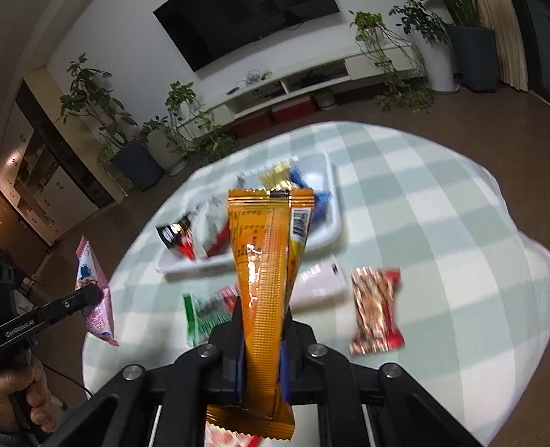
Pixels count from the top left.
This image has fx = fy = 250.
camera-nearest of point (121, 160) and point (274, 375) = point (274, 375)
true distance point (135, 106) to point (274, 375) = 271.6 centimeters
closer to viewer point (439, 248) vs point (326, 199) = point (439, 248)
camera depth of point (462, 140) = 97.4 centimeters
farther target (point (135, 106), point (323, 326)) = point (135, 106)
